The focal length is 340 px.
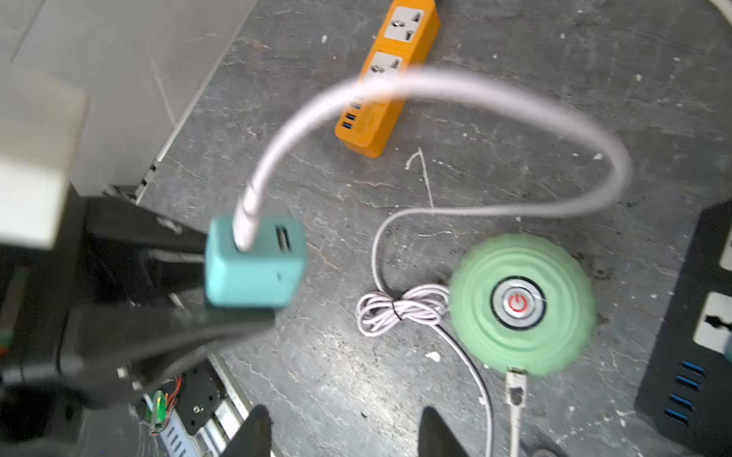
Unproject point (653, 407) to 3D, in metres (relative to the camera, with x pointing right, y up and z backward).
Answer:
(0.193, -0.113, -0.239)

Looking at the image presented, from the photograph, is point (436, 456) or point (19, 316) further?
point (19, 316)

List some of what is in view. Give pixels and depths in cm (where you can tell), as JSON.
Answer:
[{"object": "mint green cordless meat grinder", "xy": [523, 305], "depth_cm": 20.1}, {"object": "black strip", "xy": [710, 369], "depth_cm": 22.9}, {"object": "white cable", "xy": [457, 89]}]

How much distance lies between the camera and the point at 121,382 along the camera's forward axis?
123mm

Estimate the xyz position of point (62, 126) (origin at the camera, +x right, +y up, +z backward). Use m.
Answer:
(-0.083, 0.026, -0.087)

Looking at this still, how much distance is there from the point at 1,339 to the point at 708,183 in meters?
0.421

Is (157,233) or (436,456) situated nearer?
(436,456)

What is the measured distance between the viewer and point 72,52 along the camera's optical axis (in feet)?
1.427

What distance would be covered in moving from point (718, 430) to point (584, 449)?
8.1 cm

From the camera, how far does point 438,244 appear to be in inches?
13.26

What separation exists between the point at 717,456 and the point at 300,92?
47.5 centimetres

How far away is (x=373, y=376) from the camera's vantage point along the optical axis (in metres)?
0.339

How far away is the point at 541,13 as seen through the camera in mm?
335

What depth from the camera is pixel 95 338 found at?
4.68 inches

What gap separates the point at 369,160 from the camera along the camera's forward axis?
1.247ft

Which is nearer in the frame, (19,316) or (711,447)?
(19,316)

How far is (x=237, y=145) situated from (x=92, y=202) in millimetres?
338

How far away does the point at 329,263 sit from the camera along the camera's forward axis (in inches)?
14.85
